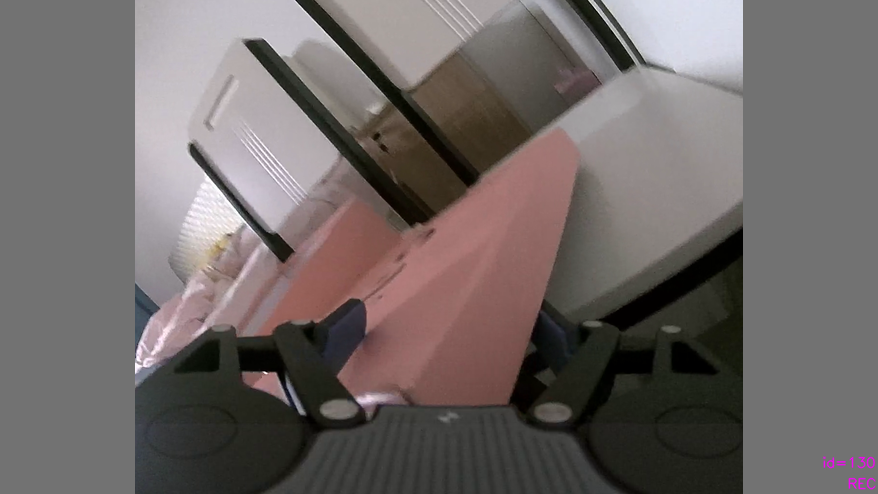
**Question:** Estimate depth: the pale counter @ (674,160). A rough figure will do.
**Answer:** Around 24 cm

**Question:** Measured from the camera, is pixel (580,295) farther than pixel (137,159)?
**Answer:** No

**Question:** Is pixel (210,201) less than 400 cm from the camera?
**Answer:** Yes

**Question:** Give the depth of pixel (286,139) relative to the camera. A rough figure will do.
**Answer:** Around 63 cm

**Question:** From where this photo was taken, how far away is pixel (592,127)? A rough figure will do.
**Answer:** Around 40 cm

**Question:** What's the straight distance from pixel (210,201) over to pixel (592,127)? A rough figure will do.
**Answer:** Around 195 cm

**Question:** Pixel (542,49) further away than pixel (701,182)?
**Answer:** Yes

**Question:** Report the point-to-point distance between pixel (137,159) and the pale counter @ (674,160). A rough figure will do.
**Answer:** Around 269 cm

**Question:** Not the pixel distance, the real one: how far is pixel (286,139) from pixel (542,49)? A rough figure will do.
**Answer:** Around 106 cm

